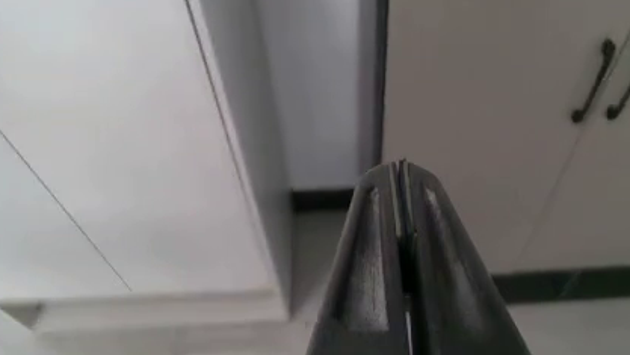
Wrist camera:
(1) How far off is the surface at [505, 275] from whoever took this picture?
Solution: The depth is 107 centimetres.
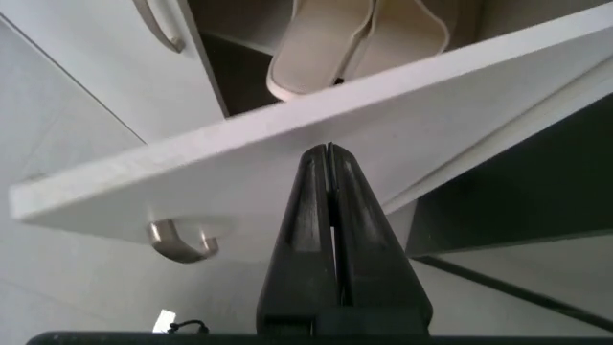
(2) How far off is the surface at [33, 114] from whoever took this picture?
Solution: The depth is 101 centimetres.
